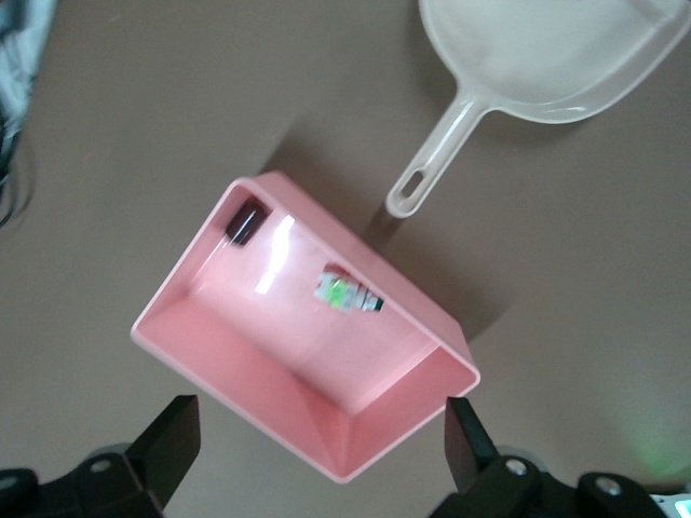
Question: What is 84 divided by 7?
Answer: 84 divided by 7 is 12.

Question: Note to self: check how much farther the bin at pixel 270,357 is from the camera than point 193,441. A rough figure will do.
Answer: approximately 44 centimetres

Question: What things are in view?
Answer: Pink bin, two small objects, white pan-like item, black gripper fingers, cables

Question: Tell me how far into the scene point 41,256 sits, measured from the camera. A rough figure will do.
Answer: approximately 57 centimetres

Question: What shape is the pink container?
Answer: It is a rectangular, open-topped box with rounded corners.

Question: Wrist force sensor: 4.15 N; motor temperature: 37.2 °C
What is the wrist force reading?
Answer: 4.15 N

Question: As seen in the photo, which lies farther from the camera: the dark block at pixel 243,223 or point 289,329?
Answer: point 289,329

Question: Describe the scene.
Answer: A pink container sits on a plain grey-brown surface with a small dark object and a small bottle-like object inside. A white item with a handle is at the upper right. Black gripper parts show at the bottom, and some cables are at the left edge.

